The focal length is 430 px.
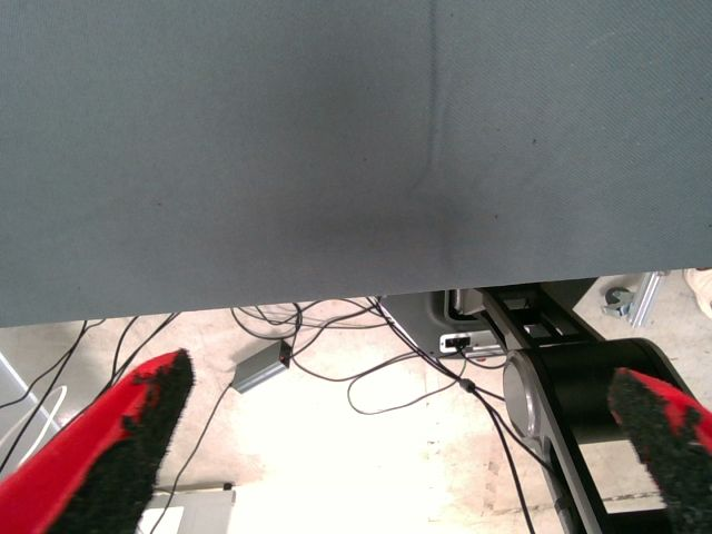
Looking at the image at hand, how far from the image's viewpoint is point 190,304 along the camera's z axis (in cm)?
23.0

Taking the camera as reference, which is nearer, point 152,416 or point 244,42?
point 152,416

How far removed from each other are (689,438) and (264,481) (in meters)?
1.990

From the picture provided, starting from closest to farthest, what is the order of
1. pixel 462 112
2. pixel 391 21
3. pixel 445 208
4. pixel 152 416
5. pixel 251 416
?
pixel 152 416
pixel 391 21
pixel 462 112
pixel 445 208
pixel 251 416

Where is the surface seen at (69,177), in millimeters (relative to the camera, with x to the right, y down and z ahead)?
(-130, -42, 189)

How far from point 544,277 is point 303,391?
4.479 feet

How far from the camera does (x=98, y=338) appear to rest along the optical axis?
1249mm

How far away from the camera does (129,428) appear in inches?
2.74

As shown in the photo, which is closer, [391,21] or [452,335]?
[391,21]

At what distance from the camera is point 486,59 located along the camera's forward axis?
0.170 metres

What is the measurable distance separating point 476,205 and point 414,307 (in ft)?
2.414

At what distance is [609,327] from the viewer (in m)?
1.345

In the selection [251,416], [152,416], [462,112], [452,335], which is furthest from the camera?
[251,416]

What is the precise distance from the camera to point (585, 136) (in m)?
0.190

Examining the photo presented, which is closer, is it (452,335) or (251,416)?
(452,335)

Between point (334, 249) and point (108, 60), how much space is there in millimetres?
121

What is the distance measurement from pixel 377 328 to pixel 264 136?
119.0 cm

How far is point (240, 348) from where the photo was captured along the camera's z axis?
137.8 centimetres

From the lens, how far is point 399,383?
148.9cm

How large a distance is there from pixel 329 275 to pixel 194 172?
0.081 m

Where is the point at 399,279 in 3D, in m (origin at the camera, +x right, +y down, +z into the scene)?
(0.019, 0.004, 0.228)

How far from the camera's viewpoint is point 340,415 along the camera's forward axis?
62.12 inches

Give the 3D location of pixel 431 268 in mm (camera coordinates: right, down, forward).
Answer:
(35, -1, 225)
